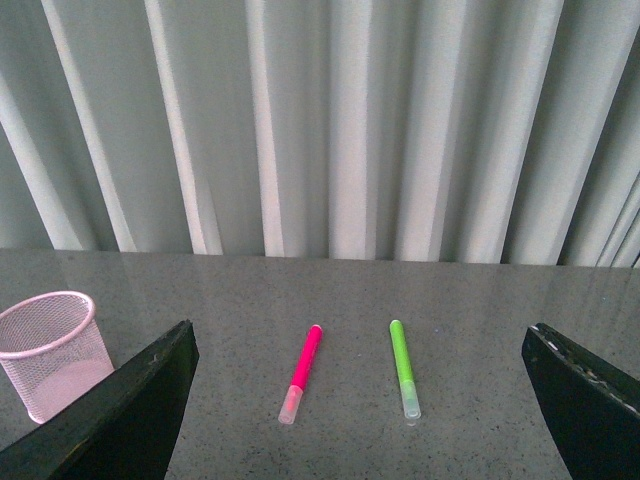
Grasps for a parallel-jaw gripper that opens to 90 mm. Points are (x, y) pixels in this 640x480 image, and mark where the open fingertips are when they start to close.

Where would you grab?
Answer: [[385, 366], [418, 366]]

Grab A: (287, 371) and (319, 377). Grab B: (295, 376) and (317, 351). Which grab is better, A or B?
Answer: A

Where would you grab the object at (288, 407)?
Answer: [[289, 365], [320, 371]]

